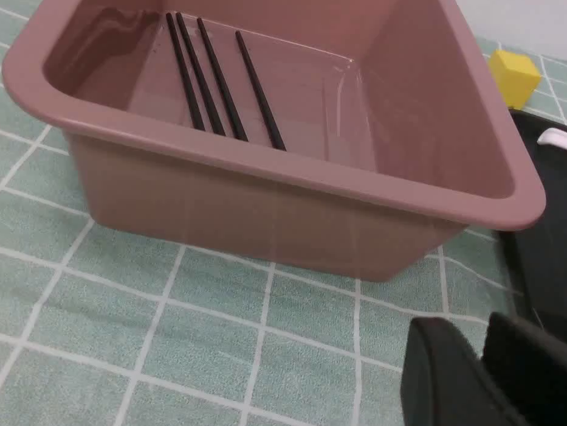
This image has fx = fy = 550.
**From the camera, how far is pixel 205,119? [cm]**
34.6 cm.

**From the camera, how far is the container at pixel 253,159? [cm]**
19.8 cm.

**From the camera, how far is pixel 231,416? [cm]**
21.7 cm.

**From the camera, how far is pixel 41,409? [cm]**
19.6 cm.

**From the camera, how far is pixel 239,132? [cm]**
34.4 cm.

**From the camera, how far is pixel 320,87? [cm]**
41.7 cm.

